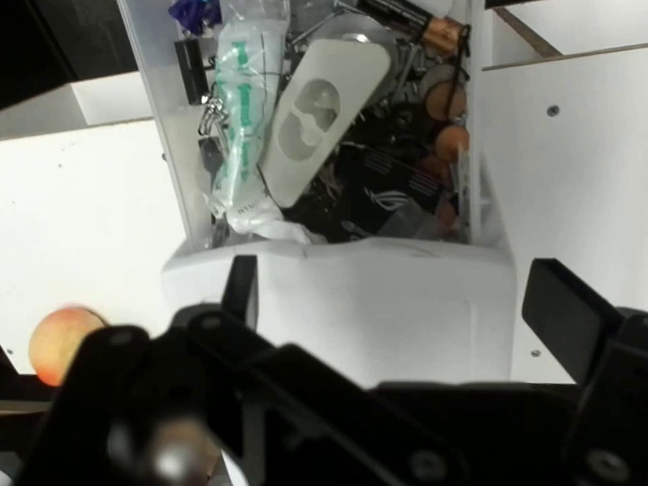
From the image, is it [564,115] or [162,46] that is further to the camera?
[564,115]

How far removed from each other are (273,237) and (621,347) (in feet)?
0.56

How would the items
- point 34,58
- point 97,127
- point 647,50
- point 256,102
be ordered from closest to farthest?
1. point 256,102
2. point 647,50
3. point 97,127
4. point 34,58

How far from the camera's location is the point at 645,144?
1.149 ft

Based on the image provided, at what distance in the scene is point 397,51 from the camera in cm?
23.1

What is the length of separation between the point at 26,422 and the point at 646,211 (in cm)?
90.3

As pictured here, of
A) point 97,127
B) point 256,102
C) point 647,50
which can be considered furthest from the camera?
point 97,127

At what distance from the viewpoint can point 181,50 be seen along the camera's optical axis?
0.25 metres

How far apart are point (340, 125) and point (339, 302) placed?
0.284 ft

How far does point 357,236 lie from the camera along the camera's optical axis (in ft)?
0.90

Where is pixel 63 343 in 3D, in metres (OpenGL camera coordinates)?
(-0.258, -0.099, -0.478)

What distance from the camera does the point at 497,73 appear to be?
342 mm

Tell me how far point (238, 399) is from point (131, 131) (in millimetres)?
365

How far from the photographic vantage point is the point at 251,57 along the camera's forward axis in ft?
0.76

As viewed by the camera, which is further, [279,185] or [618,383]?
[279,185]

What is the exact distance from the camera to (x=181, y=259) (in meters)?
0.26

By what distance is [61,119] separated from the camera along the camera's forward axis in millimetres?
694

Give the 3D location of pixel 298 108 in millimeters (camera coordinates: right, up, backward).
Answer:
(-12, 62, -229)

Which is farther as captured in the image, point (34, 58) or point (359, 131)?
point (34, 58)

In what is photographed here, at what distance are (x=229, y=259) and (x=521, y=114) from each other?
0.23 metres

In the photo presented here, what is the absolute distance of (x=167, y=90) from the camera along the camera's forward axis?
241 mm

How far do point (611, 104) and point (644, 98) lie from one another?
0.062ft

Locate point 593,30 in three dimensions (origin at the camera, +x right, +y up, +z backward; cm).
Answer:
(30.2, 23.9, -57.4)
